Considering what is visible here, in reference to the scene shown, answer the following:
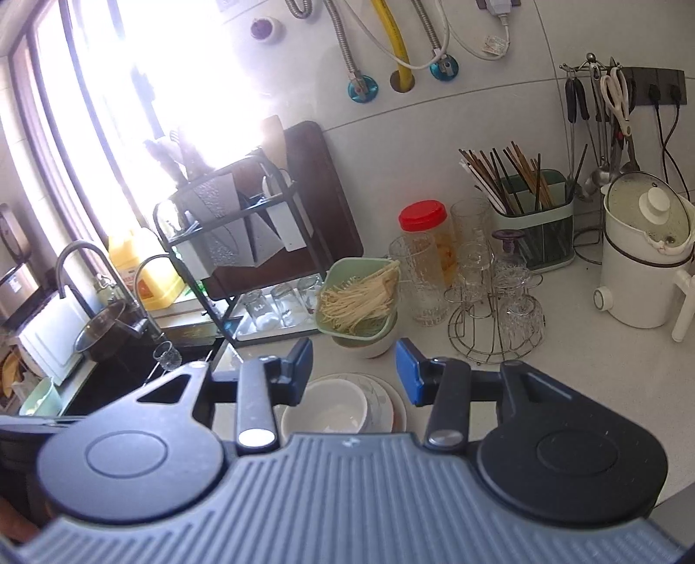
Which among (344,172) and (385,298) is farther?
(344,172)

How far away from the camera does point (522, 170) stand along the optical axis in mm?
488

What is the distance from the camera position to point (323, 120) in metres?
0.58

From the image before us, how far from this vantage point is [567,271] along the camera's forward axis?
0.53 meters

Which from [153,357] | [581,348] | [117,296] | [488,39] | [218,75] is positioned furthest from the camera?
[117,296]

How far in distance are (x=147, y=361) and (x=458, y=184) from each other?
99.0 centimetres

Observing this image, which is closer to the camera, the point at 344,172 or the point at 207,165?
the point at 207,165

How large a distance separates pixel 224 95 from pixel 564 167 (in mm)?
726

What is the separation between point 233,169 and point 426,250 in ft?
1.16

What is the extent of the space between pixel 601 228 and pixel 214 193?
2.700 feet

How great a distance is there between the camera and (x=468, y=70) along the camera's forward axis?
1.586 feet

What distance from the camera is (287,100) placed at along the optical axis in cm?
56.3

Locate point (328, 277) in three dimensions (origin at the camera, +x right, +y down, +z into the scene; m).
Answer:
(-0.041, 0.018, 0.556)

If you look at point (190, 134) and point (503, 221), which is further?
point (503, 221)

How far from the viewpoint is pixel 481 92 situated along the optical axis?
1.646 feet

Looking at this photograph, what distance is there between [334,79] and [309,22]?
129 millimetres

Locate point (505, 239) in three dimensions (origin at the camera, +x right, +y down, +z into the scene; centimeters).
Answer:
(24.9, -4.4, 48.1)

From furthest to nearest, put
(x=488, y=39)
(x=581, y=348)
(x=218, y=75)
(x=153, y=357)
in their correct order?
1. (x=153, y=357)
2. (x=218, y=75)
3. (x=488, y=39)
4. (x=581, y=348)

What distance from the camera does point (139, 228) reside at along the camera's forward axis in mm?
857

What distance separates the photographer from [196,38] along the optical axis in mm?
506

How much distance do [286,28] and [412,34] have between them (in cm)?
23.6

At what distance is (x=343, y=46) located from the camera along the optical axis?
47.3 centimetres

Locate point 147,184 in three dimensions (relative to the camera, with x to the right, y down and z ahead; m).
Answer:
(-0.641, -0.256, 0.833)
